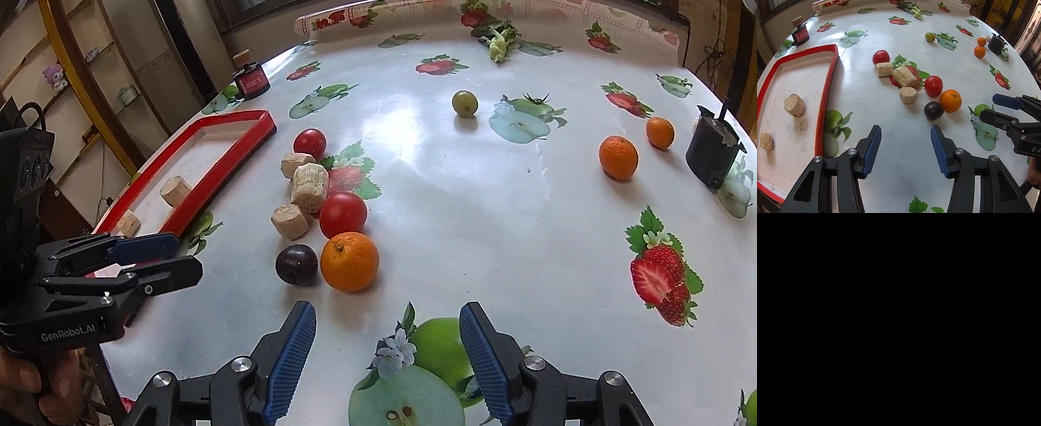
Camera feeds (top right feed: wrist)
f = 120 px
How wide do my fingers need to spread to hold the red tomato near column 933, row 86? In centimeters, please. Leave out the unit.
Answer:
3
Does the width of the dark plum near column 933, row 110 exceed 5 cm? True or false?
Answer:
false
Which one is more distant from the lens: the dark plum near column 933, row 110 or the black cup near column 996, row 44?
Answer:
black cup
